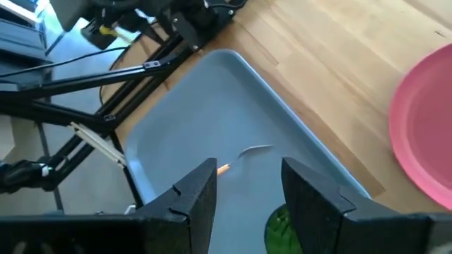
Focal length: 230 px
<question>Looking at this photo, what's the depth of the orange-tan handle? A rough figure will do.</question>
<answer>around 445 mm</answer>
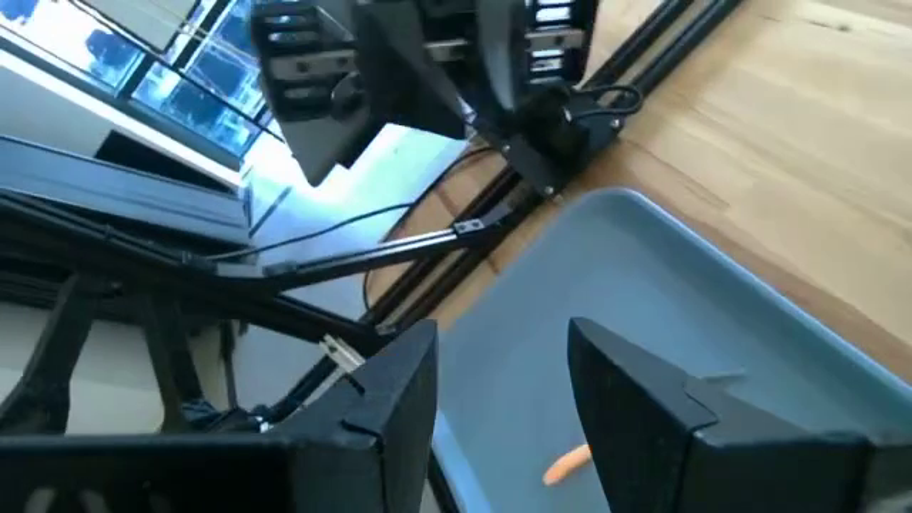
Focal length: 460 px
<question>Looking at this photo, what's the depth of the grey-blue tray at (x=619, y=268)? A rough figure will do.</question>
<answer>around 488 mm</answer>
